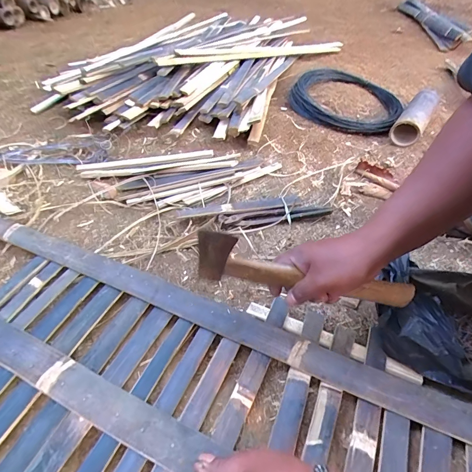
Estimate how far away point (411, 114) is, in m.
0.82
